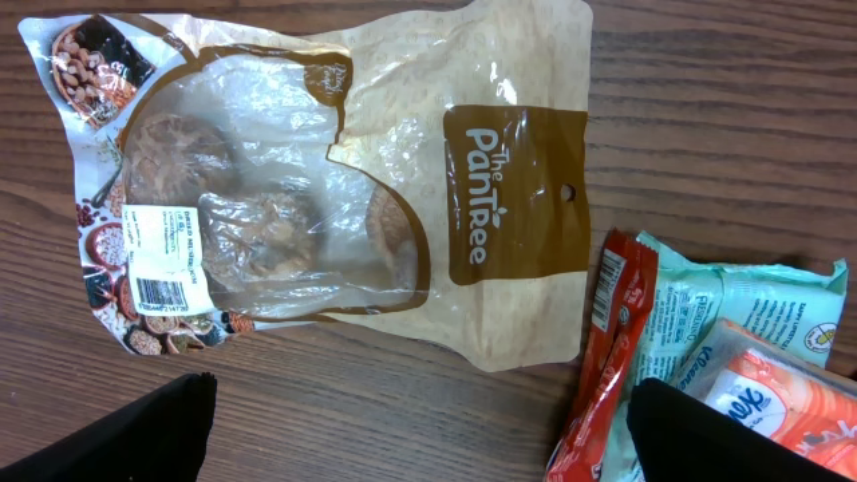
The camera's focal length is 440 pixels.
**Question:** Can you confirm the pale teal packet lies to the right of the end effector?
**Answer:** yes

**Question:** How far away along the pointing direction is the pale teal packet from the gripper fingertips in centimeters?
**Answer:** roughly 6.3 cm

